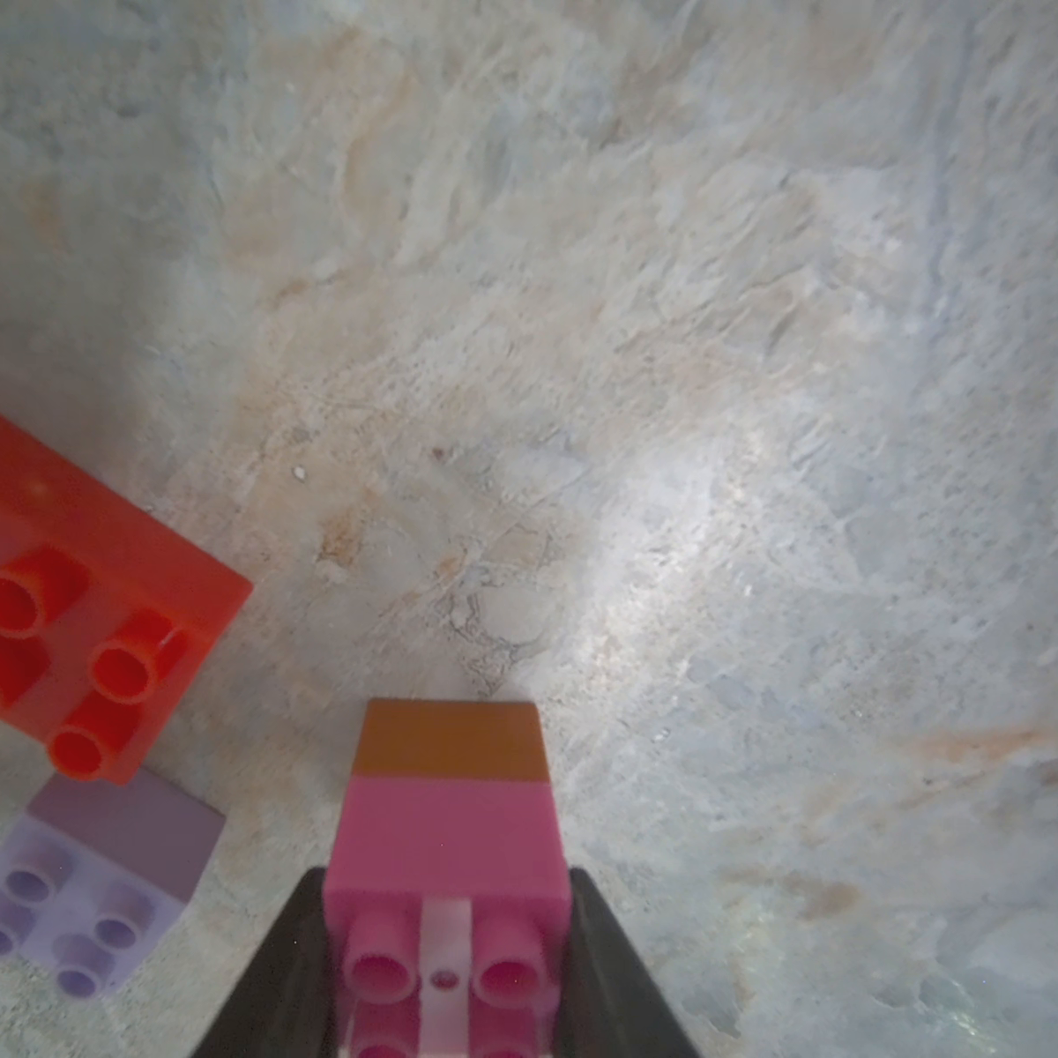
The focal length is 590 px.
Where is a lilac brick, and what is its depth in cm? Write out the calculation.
Pixel: (91, 879)
Edges: (12, 827), (169, 925)
Apparent size = sqrt((169 - 12)**2 + (925 - 827)**2) = 185 px
True size ~ 3.0 cm
Depth = focal length * true size / apparent size = 590 * 3.0 / 185 = 9.6 cm
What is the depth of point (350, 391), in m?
0.08
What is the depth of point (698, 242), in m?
0.07
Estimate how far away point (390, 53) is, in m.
0.07
